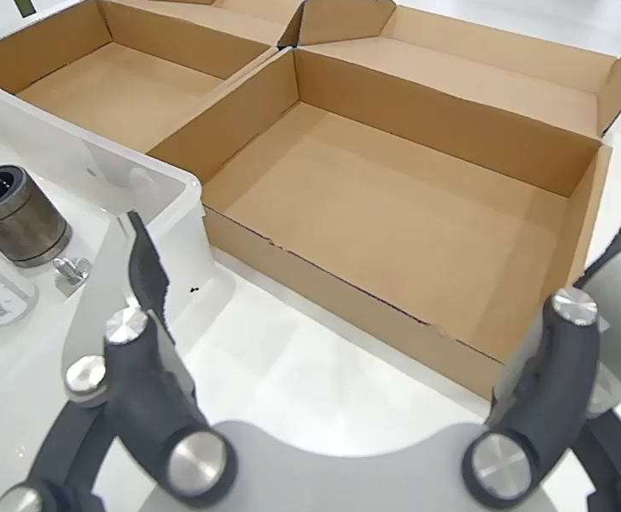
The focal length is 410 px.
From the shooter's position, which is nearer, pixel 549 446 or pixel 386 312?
pixel 549 446

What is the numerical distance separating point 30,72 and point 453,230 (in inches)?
21.89

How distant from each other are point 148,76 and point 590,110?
1.727ft

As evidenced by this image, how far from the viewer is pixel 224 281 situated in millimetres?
339

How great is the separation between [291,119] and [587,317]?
41.0cm

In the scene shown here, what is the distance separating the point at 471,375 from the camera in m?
0.25

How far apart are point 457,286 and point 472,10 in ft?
7.35

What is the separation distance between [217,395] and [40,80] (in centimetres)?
49.8

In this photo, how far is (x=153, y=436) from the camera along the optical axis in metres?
0.07

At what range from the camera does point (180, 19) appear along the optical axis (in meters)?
0.47

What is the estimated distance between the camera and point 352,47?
44.0 cm

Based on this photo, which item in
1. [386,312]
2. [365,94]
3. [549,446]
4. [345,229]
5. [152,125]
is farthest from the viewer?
[152,125]

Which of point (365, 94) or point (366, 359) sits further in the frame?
point (365, 94)

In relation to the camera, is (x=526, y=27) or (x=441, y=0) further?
(x=441, y=0)

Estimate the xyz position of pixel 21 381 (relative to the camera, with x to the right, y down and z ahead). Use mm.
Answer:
(-144, 61, 228)

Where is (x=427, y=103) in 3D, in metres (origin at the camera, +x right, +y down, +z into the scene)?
(0.107, -0.145, 0.366)

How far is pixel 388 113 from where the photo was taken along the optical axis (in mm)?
400

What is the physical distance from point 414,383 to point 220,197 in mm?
233

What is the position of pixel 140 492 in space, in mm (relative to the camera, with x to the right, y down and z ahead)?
(-98, 134, 267)

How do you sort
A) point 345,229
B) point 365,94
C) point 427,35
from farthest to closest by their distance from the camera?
point 427,35, point 365,94, point 345,229

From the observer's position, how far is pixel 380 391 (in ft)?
0.92

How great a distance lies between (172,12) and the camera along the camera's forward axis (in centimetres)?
50.0

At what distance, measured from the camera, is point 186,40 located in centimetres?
49.0
